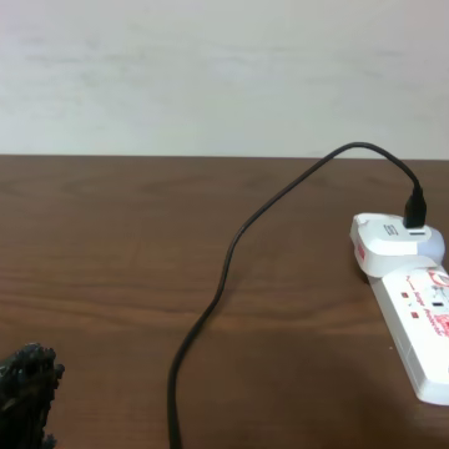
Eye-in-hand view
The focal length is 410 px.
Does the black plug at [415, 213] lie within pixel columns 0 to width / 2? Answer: no
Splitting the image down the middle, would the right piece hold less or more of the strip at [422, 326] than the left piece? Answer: more
